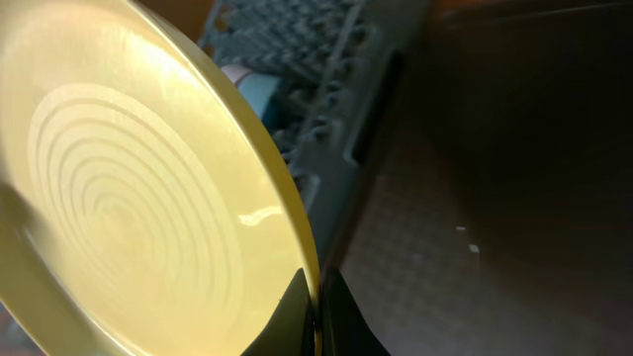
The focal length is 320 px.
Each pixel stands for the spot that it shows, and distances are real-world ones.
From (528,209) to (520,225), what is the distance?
15 millimetres

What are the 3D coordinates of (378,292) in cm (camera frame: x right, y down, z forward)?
(6.8, 12.1, 33.5)

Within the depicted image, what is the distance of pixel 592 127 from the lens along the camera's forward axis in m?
0.248

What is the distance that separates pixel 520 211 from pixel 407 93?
7.26 inches

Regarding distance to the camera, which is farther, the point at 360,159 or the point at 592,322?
the point at 360,159

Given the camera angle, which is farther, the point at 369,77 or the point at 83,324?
the point at 369,77

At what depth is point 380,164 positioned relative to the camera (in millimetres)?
382

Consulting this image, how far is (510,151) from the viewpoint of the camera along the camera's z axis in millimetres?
285

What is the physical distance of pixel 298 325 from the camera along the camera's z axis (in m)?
0.061

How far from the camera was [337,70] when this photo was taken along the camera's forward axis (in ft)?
1.151

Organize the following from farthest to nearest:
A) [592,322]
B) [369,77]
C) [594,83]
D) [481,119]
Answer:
[369,77], [481,119], [594,83], [592,322]

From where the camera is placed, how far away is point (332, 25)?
1.659ft

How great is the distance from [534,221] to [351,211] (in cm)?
18.8

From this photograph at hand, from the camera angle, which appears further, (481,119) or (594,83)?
(481,119)

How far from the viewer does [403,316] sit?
1.012 feet

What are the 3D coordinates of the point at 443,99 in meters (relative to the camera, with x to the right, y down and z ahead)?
(0.141, -0.084, 0.348)

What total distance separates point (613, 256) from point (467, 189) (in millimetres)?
112

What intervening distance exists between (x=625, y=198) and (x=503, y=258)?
90 millimetres

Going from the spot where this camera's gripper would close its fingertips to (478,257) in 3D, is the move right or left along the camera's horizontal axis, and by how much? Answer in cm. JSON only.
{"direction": "right", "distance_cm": 14.3}

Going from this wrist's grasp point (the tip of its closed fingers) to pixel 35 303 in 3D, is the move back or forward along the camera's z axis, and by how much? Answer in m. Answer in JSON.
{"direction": "forward", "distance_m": 0.079}

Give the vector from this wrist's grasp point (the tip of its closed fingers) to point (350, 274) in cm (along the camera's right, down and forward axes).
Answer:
(4.2, 7.6, 27.0)

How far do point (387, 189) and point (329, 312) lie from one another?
12.21 inches

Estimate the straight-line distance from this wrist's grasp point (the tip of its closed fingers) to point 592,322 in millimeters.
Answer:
235

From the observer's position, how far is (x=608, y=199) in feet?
0.752

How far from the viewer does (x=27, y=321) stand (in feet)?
0.558

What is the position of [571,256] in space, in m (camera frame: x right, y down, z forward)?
(0.190, 0.059, 0.234)

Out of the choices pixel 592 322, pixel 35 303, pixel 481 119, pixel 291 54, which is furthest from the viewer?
pixel 291 54
